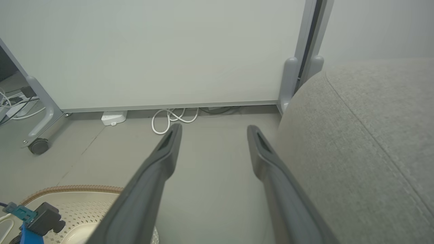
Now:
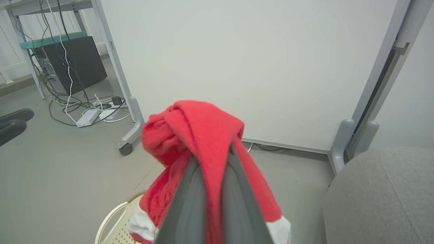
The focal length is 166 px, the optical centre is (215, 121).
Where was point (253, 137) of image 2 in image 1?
[195, 100]
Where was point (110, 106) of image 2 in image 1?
[20, 100]
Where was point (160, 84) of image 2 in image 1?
[57, 51]
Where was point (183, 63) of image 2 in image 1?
[77, 12]
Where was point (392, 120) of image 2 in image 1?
[335, 51]
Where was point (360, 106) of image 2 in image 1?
[302, 40]
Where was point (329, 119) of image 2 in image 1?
[272, 62]
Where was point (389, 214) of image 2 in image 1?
[347, 142]
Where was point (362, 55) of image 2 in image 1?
out of view
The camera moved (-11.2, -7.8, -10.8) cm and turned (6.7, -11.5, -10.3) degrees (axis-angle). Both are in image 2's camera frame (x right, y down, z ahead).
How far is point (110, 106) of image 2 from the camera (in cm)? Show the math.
Match in image 1: (20, 100)
Lens distortion: too large to triangulate
Estimated depth: about 123.8 cm
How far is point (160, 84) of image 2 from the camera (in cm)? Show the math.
Match in image 1: (57, 51)
Lens distortion: too large to triangulate
Estimated depth: about 75.1 cm
